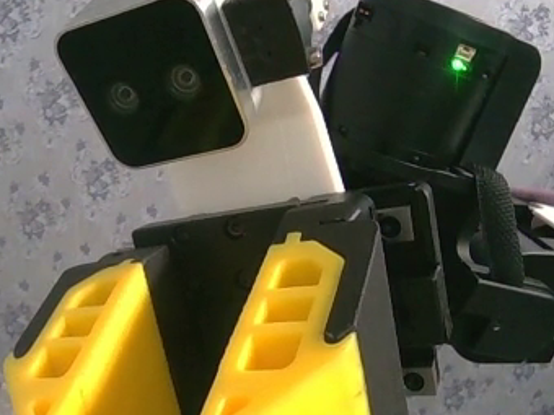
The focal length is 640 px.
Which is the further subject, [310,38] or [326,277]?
[310,38]

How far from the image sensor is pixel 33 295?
27.50 inches

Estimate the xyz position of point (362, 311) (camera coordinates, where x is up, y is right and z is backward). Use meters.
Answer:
(-0.020, 0.016, -0.123)

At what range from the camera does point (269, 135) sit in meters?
0.175

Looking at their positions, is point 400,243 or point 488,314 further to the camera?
point 488,314

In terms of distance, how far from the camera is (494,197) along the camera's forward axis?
0.252m

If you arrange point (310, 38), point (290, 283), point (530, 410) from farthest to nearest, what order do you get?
1. point (530, 410)
2. point (310, 38)
3. point (290, 283)

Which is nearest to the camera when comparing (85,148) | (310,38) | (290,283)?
(290,283)

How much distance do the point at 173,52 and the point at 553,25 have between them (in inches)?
21.99

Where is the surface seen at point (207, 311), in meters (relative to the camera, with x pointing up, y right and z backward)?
(-0.030, -0.020, -0.181)

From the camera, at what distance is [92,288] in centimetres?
16.0

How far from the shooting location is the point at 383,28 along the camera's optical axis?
0.761ft

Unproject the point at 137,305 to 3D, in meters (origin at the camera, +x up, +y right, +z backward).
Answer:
(-0.025, -0.035, -0.158)

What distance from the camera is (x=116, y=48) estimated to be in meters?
0.160

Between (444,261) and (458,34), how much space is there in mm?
85

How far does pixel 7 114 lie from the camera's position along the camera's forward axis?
0.633m

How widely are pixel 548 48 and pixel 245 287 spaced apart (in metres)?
0.552

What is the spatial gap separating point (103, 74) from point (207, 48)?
1.13 inches

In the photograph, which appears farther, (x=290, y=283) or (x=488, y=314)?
(x=488, y=314)

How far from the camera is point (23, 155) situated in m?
0.646

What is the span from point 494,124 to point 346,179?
0.197 feet

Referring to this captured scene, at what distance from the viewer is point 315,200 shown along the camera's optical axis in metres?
0.170

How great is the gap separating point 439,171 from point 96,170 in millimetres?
479
